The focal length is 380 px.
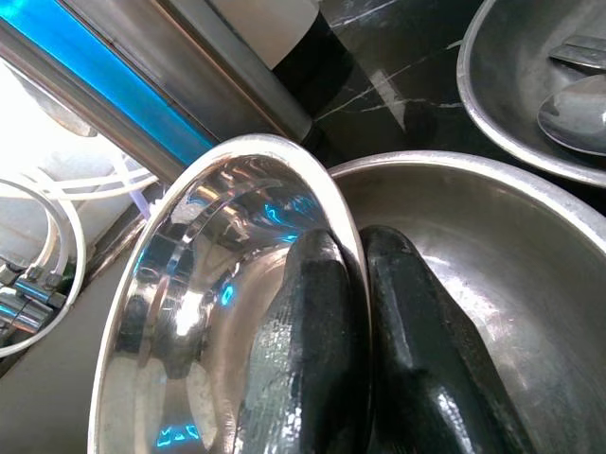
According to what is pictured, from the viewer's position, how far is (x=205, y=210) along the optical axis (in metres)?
0.174

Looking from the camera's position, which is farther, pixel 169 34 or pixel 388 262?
pixel 169 34

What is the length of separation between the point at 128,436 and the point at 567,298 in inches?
6.65

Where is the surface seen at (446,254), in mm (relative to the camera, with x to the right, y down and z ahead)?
(55, 13, 142)

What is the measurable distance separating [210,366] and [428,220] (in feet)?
0.384

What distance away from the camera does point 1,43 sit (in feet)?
0.611

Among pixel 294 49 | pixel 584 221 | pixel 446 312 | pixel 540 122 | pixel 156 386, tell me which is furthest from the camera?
pixel 294 49

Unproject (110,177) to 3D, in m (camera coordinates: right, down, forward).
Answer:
(-0.201, -0.046, 0.397)

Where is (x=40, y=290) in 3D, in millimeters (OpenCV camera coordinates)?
(-210, 57, 302)

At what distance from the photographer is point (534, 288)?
4.45 inches

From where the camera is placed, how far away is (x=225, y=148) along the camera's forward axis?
14.2 cm

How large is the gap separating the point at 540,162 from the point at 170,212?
14.6cm

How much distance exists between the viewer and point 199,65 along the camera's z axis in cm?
20.8

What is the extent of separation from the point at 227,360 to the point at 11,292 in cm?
21.6

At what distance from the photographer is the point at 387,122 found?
208 mm

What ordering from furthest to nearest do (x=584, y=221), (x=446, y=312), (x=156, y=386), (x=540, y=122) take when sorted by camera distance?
1. (x=156, y=386)
2. (x=540, y=122)
3. (x=584, y=221)
4. (x=446, y=312)

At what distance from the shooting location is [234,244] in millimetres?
178

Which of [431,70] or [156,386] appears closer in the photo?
[156,386]

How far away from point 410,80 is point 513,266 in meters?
0.138

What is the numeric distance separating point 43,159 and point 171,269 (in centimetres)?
33.0

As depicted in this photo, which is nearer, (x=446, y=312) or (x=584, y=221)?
(x=446, y=312)

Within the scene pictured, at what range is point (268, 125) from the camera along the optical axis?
0.779 feet

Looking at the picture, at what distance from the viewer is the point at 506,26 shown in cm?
15.8
